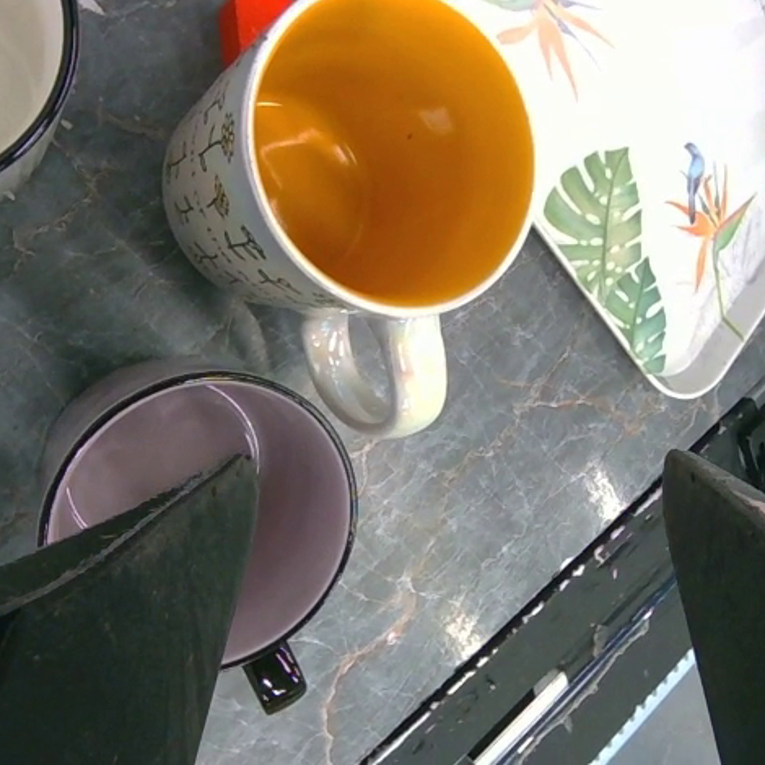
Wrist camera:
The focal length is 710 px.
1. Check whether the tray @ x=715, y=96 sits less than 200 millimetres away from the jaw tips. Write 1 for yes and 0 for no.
0
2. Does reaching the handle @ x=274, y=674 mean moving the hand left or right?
left
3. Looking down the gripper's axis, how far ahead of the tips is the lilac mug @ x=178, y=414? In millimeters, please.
83 millimetres
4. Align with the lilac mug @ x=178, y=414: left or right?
left
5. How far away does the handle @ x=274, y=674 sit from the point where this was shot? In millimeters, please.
224 millimetres
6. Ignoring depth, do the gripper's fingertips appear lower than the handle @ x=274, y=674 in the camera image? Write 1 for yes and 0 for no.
0
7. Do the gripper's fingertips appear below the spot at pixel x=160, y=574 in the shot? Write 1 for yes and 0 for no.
0
